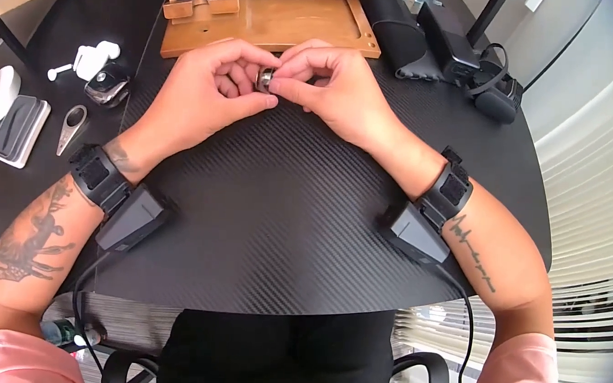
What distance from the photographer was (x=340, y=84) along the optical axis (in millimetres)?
224

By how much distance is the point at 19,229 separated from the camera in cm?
14.2

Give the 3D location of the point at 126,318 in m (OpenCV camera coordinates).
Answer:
(-0.666, 0.507, 0.839)

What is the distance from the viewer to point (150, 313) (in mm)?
886

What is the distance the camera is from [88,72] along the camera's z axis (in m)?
0.25

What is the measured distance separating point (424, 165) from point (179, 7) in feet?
1.03

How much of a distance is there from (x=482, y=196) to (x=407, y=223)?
8.1 centimetres

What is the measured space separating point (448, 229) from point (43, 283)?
0.37 metres

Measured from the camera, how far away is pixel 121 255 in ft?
0.76

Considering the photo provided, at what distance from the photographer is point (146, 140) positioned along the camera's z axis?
0.20 m

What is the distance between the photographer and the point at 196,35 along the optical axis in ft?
0.94

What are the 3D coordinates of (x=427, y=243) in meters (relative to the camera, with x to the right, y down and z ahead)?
(0.109, 0.045, 0.230)

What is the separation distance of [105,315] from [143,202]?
39.92 inches

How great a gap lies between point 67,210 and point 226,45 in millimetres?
197

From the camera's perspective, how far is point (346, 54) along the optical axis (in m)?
0.22

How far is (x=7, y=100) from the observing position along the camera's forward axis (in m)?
0.20

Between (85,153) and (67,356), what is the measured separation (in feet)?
0.65

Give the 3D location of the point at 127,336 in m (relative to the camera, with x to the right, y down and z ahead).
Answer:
(-0.631, 0.552, 0.779)
